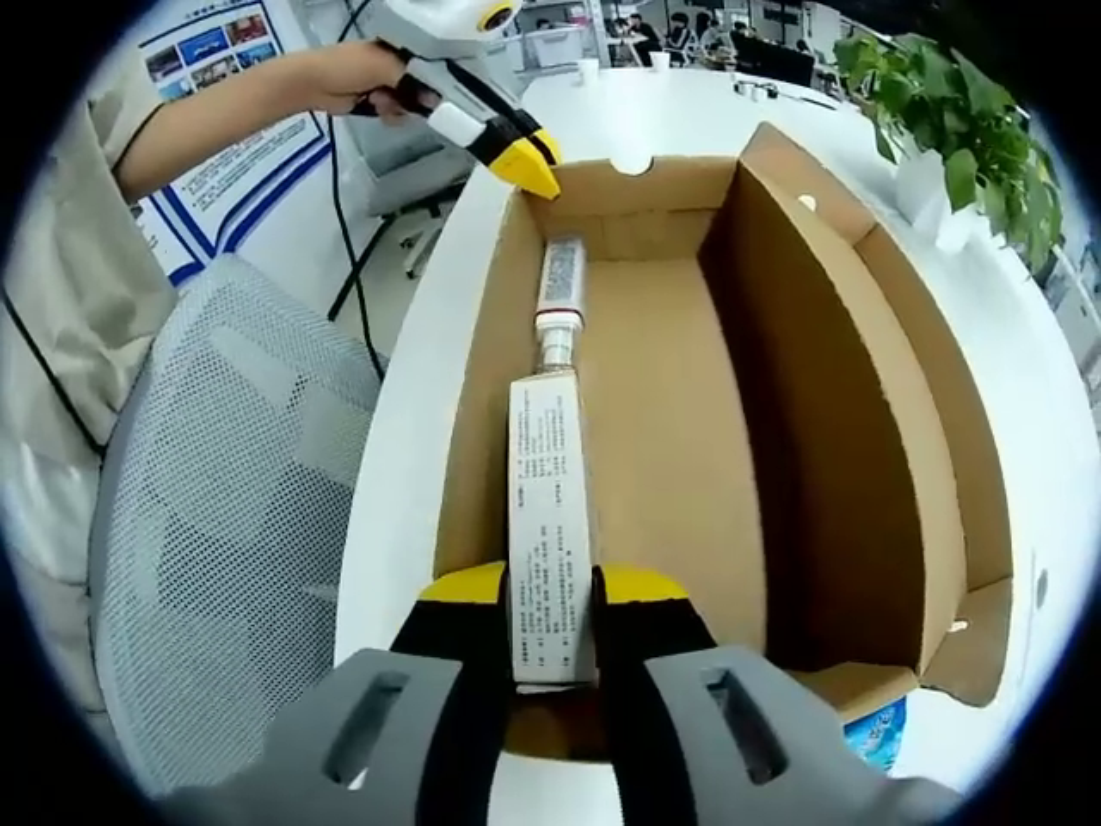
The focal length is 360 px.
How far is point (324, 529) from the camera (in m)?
0.21
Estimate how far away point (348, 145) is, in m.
1.35
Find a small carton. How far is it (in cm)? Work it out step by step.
Location: (551, 517)
Opposite edges: (508, 529), (589, 527)
Size in the image = √((589 − 508)² + (529 − 527)²) = 81 px
Real size ≈ 2.7 cm
Distance from the camera = focal length × real size ÷ size in the image = 360 × 2.7 ÷ 81 = 12.0 cm
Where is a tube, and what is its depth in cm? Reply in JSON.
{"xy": [559, 293], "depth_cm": 21.8}
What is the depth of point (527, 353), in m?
0.19
